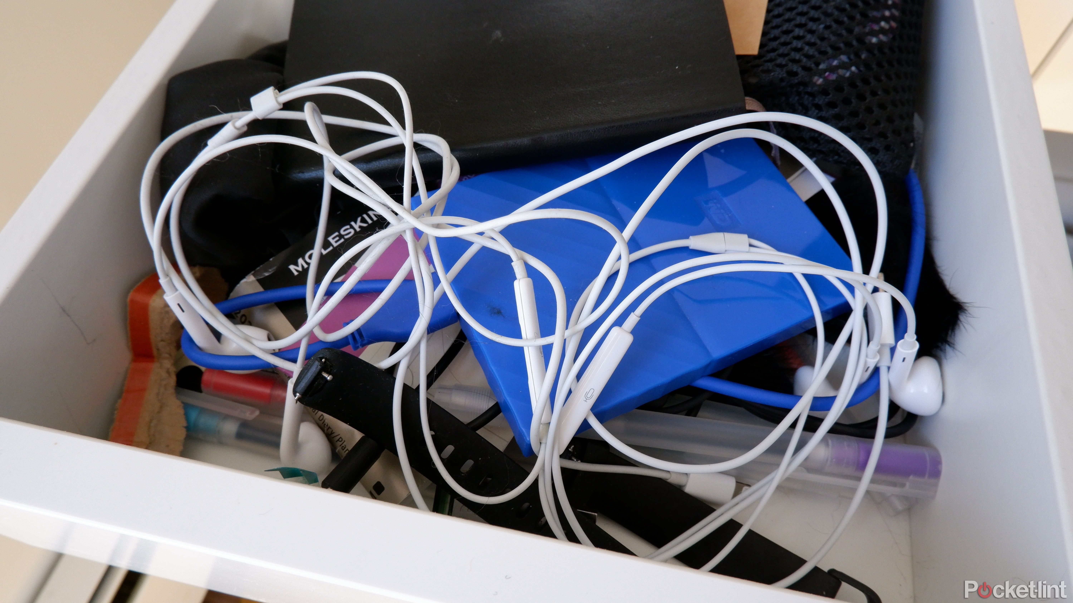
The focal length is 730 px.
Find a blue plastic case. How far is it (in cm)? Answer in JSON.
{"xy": [678, 313], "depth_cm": 20.9}
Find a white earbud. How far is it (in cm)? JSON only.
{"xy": [915, 380], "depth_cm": 20.9}
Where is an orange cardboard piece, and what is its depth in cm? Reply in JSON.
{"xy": [156, 367], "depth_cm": 22.3}
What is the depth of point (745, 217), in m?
0.23
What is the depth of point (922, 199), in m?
0.24
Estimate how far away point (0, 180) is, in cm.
29.4
